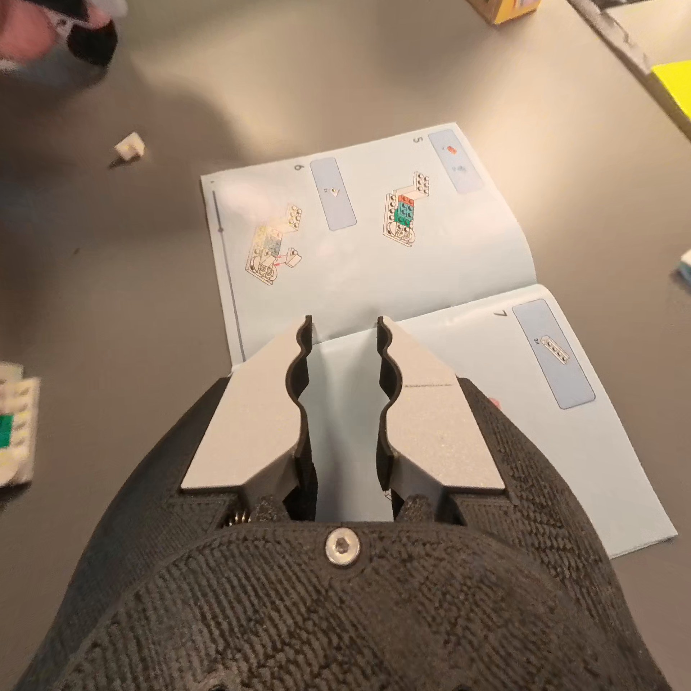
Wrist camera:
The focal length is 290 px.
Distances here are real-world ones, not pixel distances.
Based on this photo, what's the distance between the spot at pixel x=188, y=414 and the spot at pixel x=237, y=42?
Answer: 29.1 centimeters
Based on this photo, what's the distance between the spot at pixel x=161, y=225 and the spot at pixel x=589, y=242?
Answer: 25.4 centimeters
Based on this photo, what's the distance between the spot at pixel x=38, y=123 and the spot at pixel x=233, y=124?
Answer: 13.4 centimeters
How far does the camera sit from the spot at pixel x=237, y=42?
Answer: 22.2 centimeters
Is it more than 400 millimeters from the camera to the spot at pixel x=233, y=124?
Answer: No
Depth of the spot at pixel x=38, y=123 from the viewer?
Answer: 19.8 centimeters
